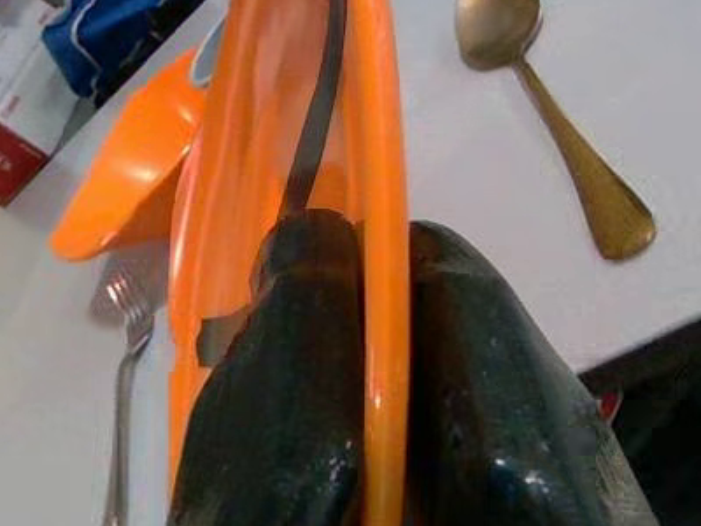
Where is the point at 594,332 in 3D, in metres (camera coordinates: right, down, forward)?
(0.067, 0.019, 0.202)

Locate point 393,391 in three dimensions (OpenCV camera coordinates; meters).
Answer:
(0.004, 0.011, 0.064)

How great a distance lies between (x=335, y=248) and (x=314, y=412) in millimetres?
23

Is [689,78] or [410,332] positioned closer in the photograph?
[410,332]

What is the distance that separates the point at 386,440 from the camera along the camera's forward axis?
63mm

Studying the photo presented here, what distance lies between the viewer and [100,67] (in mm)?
948

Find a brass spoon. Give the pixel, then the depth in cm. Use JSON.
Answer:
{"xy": [559, 130], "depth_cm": 25.3}

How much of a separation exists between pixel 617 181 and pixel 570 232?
2.1 cm

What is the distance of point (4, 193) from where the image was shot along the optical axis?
3.322 ft

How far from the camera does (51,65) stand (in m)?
1.035

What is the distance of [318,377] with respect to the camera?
62 mm

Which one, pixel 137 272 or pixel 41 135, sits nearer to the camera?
pixel 137 272

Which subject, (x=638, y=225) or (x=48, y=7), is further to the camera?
(x=48, y=7)

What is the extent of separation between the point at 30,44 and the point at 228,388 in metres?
1.109

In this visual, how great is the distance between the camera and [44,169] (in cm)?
93.5

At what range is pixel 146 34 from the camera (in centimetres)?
91.7

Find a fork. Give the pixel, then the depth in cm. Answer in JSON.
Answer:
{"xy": [121, 397], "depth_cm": 39.7}

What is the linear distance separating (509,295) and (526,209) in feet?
0.593

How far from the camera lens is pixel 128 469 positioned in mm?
353
